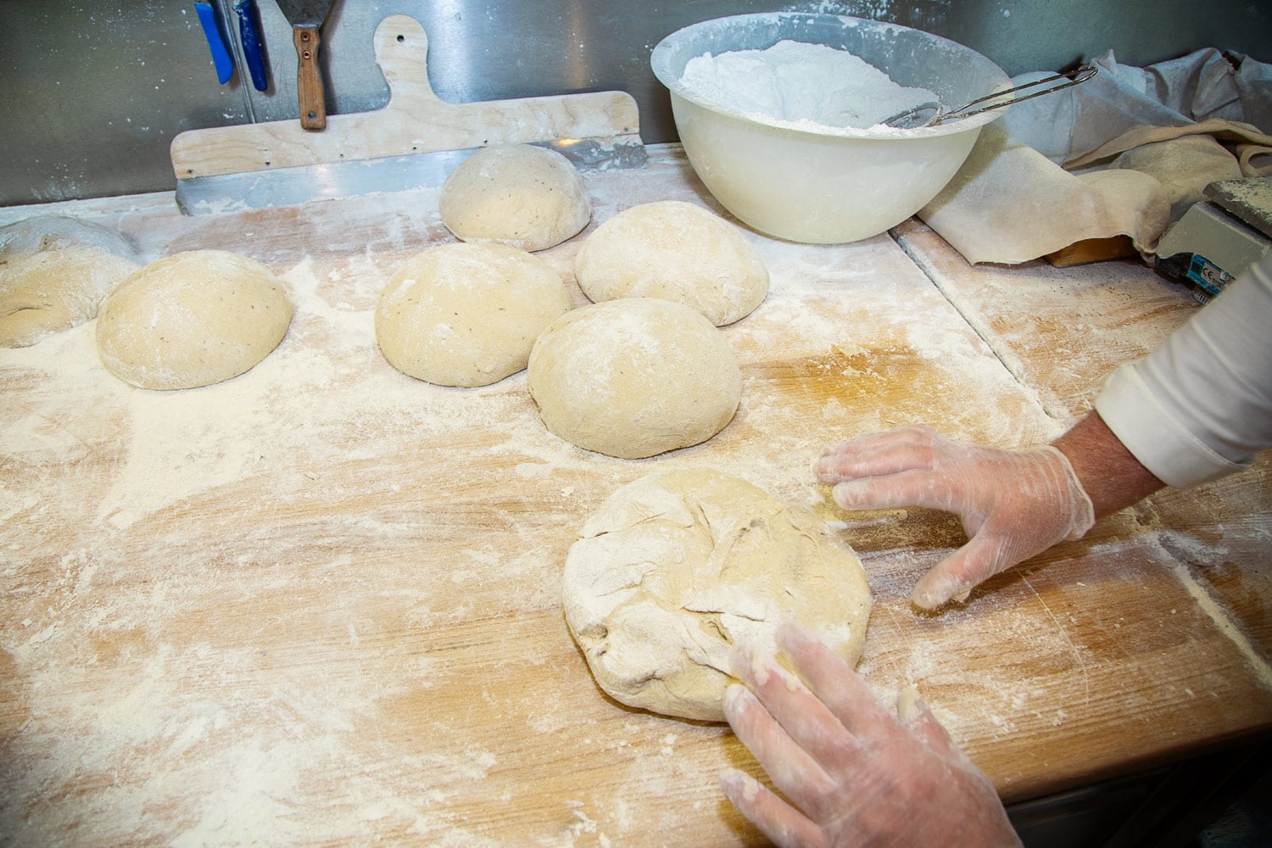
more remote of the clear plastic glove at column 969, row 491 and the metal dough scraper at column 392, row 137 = metal dough scraper
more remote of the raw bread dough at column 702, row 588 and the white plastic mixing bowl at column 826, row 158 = white plastic mixing bowl
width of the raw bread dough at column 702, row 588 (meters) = 0.215
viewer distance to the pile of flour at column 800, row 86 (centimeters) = 100.6
